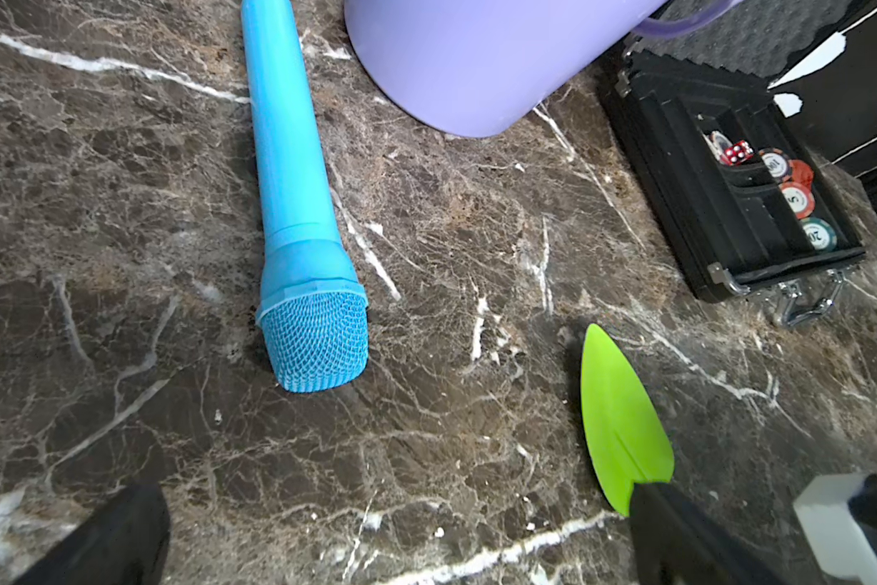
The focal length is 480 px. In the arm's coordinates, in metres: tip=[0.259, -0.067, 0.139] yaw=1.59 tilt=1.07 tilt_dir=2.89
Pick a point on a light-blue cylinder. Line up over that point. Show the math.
Light-blue cylinder: pixel (291, 164)
Where the gripper would land: (253, 521)
Gap right in the picture ≈ -0.011 m (measured parallel to the ground, though from here the point appears right of the landing spot)
Gap up in the picture ≈ 0.137 m
Picture right, in the arm's axes = (cos(yaw), sin(yaw)) = (cos(1.59), sin(1.59)) = (-0.019, 1.000)
Picture up, in the arm's axes = (-sin(yaw), cos(yaw)) = (-1.000, -0.019)
Move = gap right × picture right + gap up × picture up = -0.011 × (-0.019, 1.000) + 0.137 × (-1.000, -0.019) = (-0.137, -0.014) m
Target = tip + move = (0.259, -0.067) + (-0.137, -0.014) = (0.122, -0.081) m
Distance to move = √((-0.137)² + (-0.014)²) = 0.138 m
Already lined up (within 0.02 m)? 0.138 ≥ 0.02, so no
